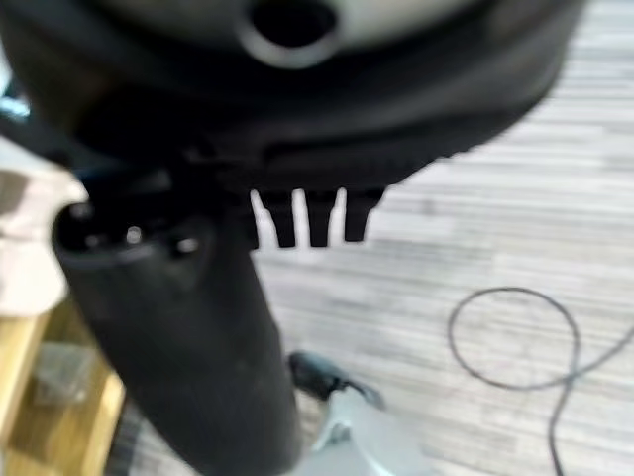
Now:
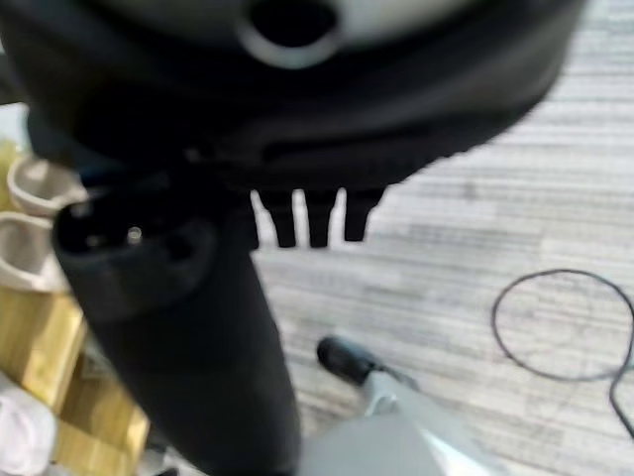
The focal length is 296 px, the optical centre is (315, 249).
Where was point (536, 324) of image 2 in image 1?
[490, 336]
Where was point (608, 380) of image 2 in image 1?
[557, 387]
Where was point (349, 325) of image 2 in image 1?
[315, 339]
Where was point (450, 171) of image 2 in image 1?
[412, 187]
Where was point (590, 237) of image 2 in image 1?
[539, 252]
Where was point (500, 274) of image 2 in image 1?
[457, 287]
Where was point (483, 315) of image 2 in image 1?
[441, 327]
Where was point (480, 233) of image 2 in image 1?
[440, 248]
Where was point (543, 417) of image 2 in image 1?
[498, 426]
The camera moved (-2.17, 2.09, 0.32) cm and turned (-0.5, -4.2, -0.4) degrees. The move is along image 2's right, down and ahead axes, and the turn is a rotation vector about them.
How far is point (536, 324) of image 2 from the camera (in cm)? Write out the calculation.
Same point in image 1: (490, 336)
Lens distortion: small
With the camera's turn undone = (490, 336) rotated by (0.5, 4.2, 0.4) degrees = (520, 339)
Shift in x = 520 − 536 = -16 px
Pixels from centre = 520 − 315 = 205 px
Depth = (focal length × move right − pixels from centre × move ahead) ÷ shift = (296 × (-2.17) − 205 × 0.32) ÷ (-16) = (-642.32 − 65.6) ÷ (-16) = -707.92 ÷ (-16) = 44.2 cm
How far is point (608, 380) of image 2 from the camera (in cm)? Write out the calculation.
Same point in image 1: (557, 387)
Lens distortion: too large to triangulate
Estimated depth ≈ 38.6 cm
